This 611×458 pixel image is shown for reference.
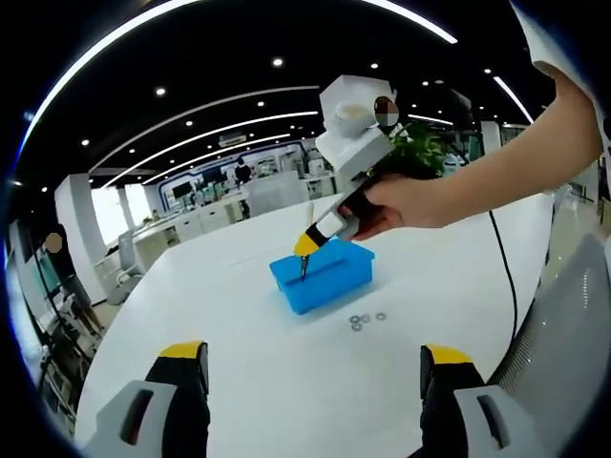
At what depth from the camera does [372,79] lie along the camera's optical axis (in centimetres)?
246.5

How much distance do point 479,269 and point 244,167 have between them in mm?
5155

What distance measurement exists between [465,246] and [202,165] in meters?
5.683

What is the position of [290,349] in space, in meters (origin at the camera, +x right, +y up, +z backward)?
(-0.036, -0.140, -0.253)

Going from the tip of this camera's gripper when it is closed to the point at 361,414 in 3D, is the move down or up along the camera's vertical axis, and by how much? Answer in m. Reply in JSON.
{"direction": "down", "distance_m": 0.111}

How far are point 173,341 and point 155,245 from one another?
121.12 inches

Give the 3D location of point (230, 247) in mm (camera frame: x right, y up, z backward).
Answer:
(-319, 4, -697)

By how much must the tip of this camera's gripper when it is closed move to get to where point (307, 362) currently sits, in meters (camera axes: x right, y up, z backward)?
(-0.015, -0.087, -0.114)

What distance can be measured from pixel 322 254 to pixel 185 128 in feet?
15.855

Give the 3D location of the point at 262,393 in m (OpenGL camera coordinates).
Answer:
(-0.066, -0.174, -0.191)

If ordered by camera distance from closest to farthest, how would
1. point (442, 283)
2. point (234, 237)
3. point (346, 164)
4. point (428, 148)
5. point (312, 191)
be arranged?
point (346, 164), point (442, 283), point (428, 148), point (234, 237), point (312, 191)

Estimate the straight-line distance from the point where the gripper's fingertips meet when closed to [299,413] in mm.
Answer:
130

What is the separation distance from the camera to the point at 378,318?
276 mm

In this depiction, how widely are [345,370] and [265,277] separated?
0.298m

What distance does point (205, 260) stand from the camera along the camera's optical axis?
627 mm

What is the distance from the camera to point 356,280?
1.136 ft

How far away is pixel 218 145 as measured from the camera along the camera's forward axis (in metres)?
4.310

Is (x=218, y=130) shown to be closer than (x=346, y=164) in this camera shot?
No

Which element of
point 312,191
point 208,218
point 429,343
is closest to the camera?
point 429,343

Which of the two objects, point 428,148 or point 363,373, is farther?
point 428,148

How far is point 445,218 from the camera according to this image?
174mm

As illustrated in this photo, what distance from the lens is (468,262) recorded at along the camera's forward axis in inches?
13.21

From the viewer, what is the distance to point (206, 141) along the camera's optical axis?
4.051m

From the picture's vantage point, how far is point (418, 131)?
23.84 inches

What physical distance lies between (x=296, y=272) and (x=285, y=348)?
18.1 centimetres

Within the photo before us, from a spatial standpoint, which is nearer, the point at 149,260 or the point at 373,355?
the point at 373,355

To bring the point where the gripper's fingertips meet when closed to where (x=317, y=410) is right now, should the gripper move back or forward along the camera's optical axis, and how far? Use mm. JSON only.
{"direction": "forward", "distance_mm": 48}
